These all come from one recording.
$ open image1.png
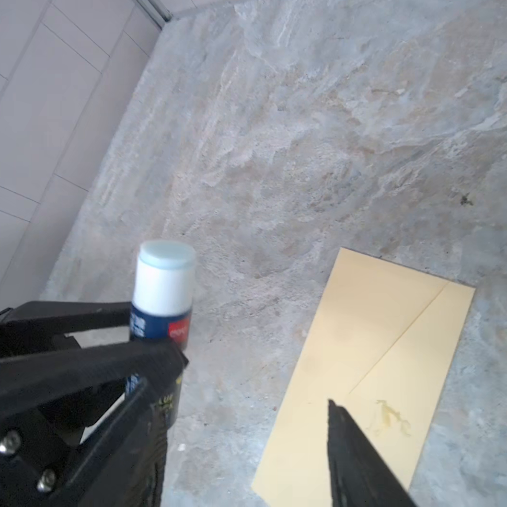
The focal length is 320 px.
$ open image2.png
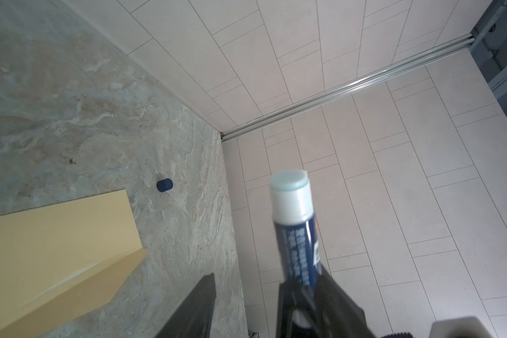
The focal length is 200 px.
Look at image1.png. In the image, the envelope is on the right.
